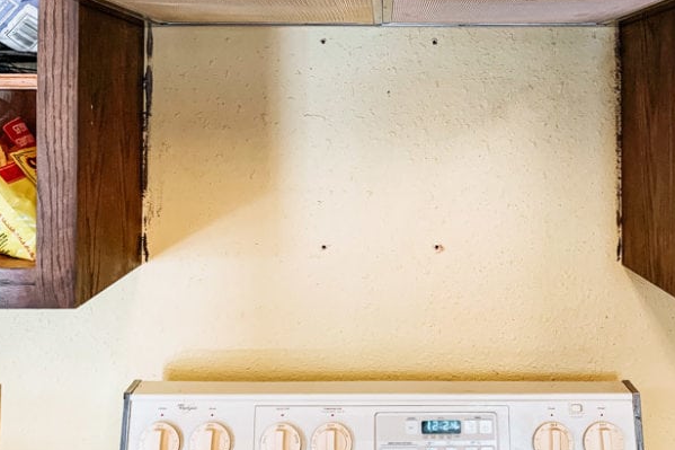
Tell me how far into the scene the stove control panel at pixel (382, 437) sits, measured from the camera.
165 cm
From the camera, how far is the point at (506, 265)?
178 cm
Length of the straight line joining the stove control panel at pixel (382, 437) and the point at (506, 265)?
32 cm
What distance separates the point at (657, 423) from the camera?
177 cm
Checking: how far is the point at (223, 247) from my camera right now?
178 cm
